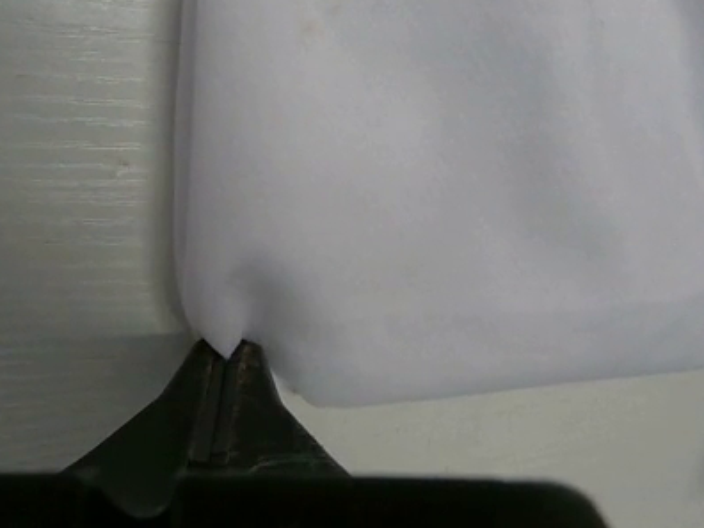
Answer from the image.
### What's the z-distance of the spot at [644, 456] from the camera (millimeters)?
approximately 249 millimeters

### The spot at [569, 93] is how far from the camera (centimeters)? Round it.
approximately 16 centimeters

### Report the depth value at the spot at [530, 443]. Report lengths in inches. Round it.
approximately 8 inches

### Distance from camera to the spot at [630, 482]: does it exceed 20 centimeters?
yes

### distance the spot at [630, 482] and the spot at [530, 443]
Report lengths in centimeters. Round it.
approximately 6 centimeters

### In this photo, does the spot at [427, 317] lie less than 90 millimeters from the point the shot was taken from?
no

